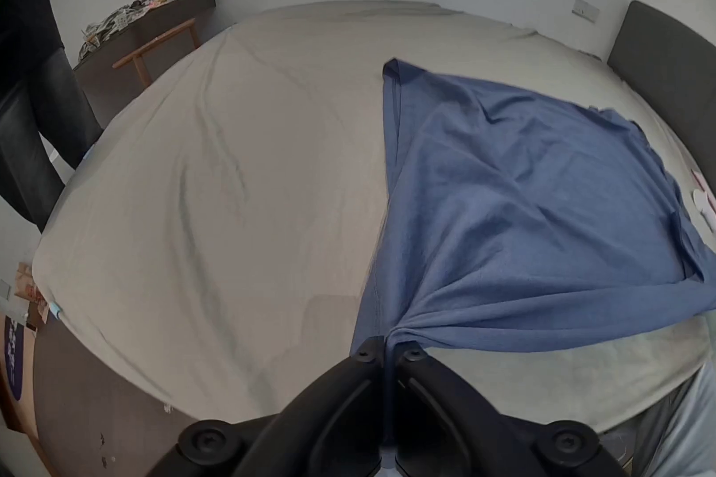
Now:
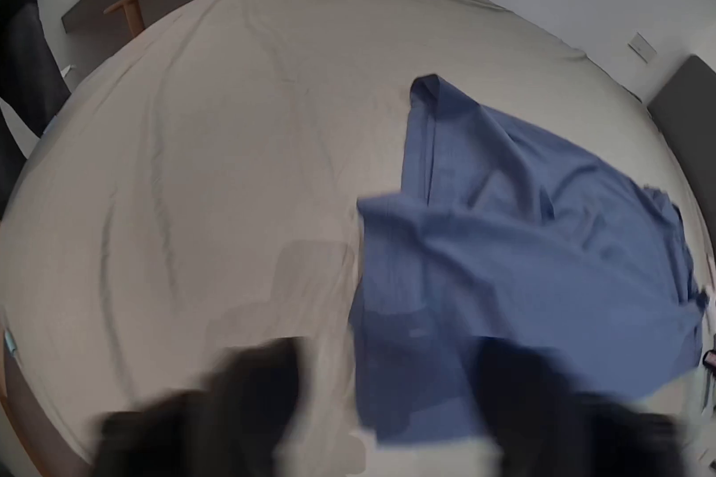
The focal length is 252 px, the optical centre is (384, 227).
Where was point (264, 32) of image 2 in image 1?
[265, 55]
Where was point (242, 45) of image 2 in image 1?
[251, 66]
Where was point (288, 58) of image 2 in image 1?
[291, 69]
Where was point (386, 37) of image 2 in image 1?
[360, 46]
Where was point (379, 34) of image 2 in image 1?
[354, 44]
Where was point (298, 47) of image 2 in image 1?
[296, 61]
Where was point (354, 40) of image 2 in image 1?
[337, 51]
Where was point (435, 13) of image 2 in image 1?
[397, 21]
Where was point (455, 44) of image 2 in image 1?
[415, 41]
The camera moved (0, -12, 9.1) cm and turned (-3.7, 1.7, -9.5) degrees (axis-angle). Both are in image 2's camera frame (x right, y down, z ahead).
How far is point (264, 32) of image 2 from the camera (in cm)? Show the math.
In image 1: (265, 55)
Lens distortion: too large to triangulate
Depth ~ 33.8 cm
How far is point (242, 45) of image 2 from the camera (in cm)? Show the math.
In image 1: (251, 66)
Lens distortion: too large to triangulate
Depth ~ 31.0 cm
